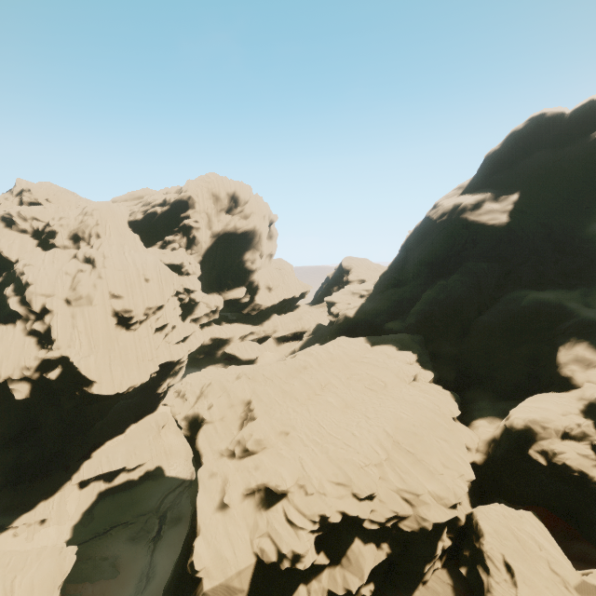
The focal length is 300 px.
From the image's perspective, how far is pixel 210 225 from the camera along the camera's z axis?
70.1 meters

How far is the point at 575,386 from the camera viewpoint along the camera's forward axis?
23.7 metres

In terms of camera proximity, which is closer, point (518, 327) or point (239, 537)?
point (239, 537)

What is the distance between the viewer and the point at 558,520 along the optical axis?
2630cm

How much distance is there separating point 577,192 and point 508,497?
35.6 metres

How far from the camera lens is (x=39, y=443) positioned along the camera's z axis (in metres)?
40.5

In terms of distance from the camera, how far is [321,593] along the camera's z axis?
58.1 feet

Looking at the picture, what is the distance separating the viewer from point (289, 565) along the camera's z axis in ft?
58.9

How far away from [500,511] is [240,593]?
16796 mm

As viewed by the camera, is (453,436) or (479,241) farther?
(479,241)

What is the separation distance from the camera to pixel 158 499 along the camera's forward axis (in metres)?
44.8

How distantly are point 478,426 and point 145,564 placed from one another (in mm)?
39561

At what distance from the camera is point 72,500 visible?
4256 centimetres

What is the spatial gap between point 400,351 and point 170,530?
3802 cm

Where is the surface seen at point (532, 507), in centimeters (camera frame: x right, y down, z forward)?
(2278, 2033, 2898)

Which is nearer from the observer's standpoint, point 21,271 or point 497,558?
point 497,558

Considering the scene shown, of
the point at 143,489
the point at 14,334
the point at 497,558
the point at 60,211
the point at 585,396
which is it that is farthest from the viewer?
the point at 60,211

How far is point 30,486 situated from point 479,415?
189 ft

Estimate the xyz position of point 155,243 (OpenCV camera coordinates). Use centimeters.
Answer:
(-3022, -1159, 6341)

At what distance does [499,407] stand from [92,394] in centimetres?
4756

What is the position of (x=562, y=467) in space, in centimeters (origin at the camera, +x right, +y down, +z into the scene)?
(1704, 1097, 1923)

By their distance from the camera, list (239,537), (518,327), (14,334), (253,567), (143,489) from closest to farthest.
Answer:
(253,567), (239,537), (518,327), (14,334), (143,489)

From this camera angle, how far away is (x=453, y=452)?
21.6 metres
